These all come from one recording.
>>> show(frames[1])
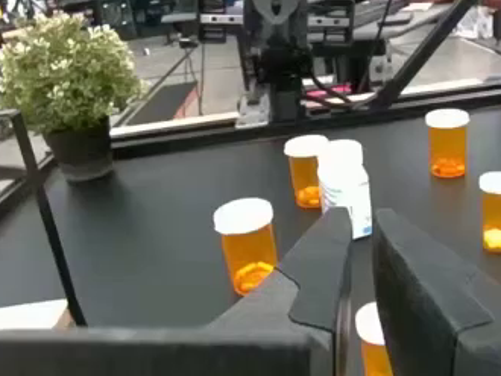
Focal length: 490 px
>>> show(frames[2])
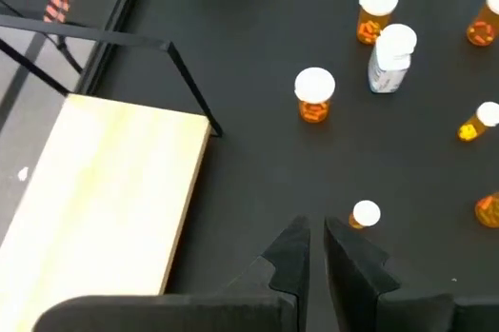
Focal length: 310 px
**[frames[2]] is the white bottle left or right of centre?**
right

